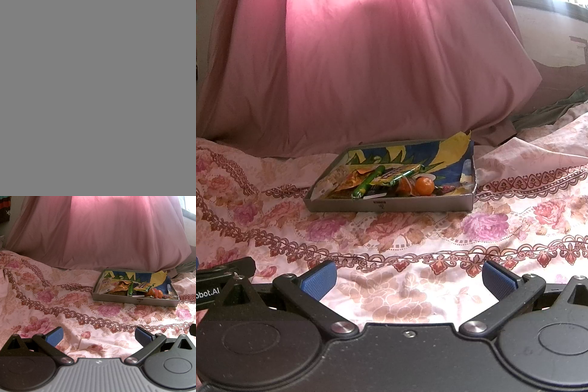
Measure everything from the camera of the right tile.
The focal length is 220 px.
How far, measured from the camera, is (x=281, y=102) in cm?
80.6

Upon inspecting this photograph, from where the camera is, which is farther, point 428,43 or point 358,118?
point 358,118

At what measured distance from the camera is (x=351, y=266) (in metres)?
0.322

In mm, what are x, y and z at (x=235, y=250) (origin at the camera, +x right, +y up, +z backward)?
(-343, -111, -392)

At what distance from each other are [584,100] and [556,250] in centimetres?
79.1

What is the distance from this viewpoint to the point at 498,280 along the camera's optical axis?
3.89 inches

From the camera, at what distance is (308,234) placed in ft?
1.335

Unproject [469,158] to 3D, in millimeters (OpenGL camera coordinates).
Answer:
(171, 86, -476)

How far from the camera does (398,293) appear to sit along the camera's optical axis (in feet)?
0.856

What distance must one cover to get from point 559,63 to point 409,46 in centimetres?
58.1

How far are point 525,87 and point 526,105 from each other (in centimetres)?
17.4

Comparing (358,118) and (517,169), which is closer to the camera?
(517,169)

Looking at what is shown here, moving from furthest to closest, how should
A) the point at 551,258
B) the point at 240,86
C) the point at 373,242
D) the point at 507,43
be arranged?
the point at 240,86
the point at 507,43
the point at 373,242
the point at 551,258

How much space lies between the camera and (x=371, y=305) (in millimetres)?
254

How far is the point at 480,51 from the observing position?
510mm

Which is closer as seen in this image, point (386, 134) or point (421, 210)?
point (421, 210)

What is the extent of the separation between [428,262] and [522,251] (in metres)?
0.137

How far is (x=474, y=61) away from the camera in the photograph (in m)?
0.526

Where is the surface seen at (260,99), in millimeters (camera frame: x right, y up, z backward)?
(-584, 429, -806)

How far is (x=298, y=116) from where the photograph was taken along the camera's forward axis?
2.640ft

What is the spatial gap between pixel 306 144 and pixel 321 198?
47.5 centimetres

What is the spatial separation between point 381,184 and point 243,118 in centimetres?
85.8

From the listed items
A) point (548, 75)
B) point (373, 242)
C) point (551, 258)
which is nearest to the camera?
point (551, 258)
